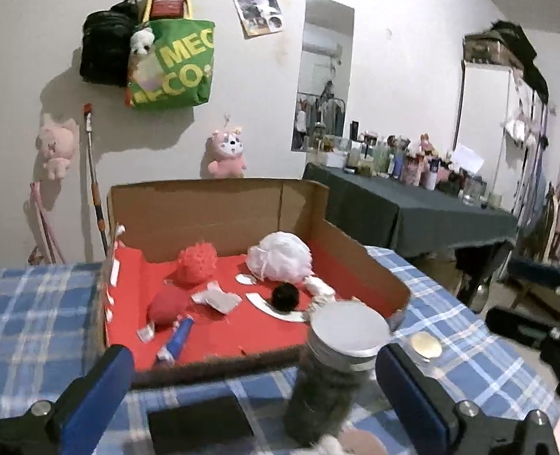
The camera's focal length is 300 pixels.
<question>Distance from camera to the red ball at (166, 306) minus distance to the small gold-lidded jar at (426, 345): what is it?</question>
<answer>0.074 metres.</answer>
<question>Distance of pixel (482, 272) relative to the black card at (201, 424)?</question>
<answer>1.925 metres.</answer>
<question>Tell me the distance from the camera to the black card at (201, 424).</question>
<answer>0.157 metres.</answer>
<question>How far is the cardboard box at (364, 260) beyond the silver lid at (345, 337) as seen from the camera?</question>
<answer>0.250 metres.</answer>
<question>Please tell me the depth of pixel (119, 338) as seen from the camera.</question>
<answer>0.258 metres.</answer>
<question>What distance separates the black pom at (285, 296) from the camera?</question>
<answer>0.374 metres.</answer>
